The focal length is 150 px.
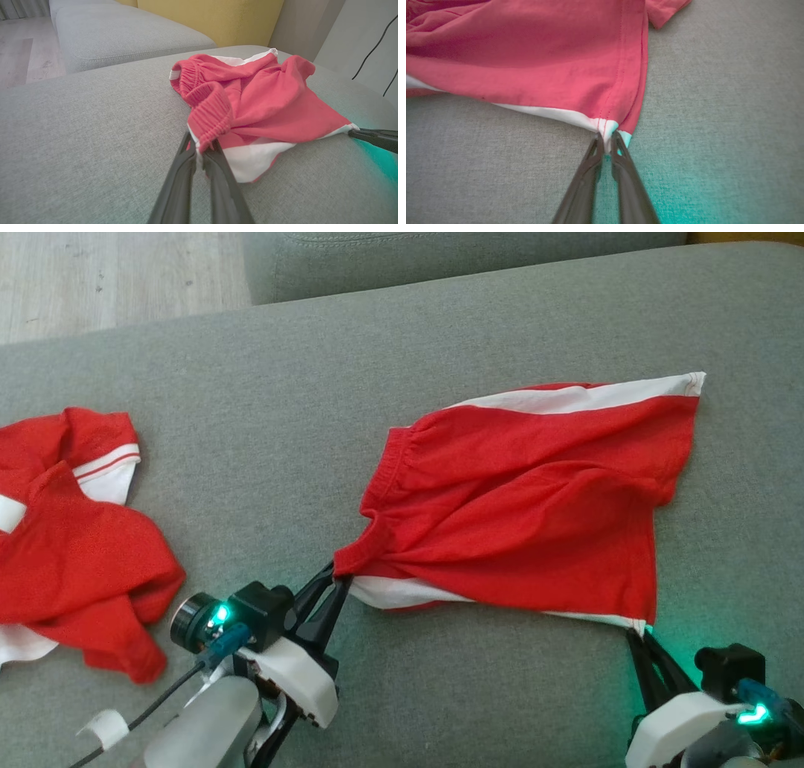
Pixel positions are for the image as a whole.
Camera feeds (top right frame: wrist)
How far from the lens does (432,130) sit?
11.7cm

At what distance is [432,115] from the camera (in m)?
0.123
